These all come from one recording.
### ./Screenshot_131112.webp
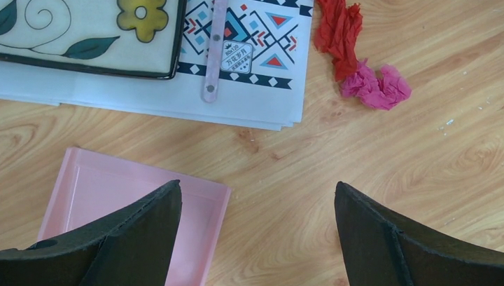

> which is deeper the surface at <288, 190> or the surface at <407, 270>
The surface at <288, 190>.
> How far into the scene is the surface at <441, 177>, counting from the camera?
About 30.2 cm.
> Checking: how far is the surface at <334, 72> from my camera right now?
About 29.3 cm.
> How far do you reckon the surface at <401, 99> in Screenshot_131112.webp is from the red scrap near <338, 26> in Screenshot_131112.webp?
About 9.0 cm.
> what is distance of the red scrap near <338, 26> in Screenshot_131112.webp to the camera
About 28.1 cm.
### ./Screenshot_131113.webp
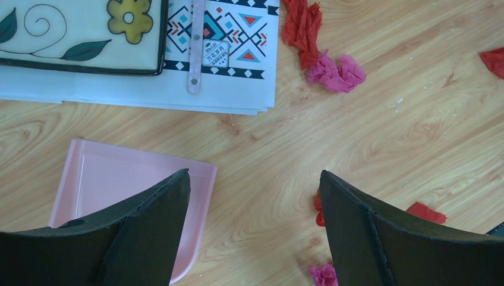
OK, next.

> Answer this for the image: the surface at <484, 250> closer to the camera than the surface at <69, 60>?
Yes.
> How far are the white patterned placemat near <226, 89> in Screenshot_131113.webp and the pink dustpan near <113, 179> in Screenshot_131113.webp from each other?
About 15.0 cm.
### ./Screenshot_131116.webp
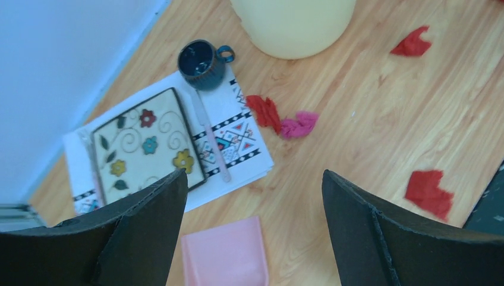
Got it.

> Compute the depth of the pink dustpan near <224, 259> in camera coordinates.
About 43.0 cm.
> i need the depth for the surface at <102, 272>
About 6.7 cm.
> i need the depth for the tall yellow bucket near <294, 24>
About 36.8 cm.
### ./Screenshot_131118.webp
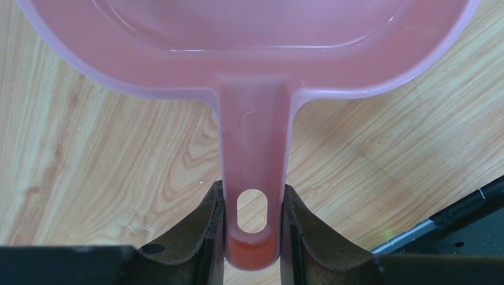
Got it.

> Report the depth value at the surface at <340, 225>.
About 23.7 cm.
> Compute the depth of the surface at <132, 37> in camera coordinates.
About 11.8 cm.
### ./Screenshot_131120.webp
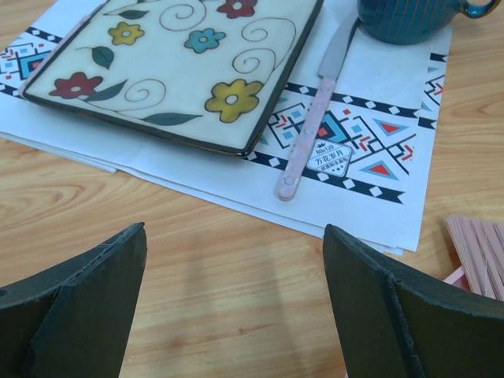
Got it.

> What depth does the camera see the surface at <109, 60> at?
About 30.7 cm.
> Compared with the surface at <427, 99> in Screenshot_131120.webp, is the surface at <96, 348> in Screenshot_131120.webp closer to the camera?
Yes.
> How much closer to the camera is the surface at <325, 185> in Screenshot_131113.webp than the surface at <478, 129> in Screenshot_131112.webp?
17.1 cm.
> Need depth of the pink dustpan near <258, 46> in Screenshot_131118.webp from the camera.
About 12.5 cm.
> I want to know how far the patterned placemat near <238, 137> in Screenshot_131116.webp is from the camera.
About 47.5 cm.
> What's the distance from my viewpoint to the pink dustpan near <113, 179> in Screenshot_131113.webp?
About 26.5 cm.
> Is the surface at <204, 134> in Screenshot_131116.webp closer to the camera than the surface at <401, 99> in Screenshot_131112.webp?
No.
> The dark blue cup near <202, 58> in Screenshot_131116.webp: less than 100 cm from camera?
Yes.
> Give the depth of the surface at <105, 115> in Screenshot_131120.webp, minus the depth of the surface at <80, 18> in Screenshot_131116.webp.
-23.9 cm.
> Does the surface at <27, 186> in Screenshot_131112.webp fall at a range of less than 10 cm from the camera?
No.
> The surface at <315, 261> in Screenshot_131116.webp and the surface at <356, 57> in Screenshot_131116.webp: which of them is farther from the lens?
The surface at <356, 57> in Screenshot_131116.webp.
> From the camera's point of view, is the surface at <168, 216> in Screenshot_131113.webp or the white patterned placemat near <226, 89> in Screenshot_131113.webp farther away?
The white patterned placemat near <226, 89> in Screenshot_131113.webp.
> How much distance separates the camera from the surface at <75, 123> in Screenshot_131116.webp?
About 59.1 cm.
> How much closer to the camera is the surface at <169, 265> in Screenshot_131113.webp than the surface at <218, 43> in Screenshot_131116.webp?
42.3 cm.
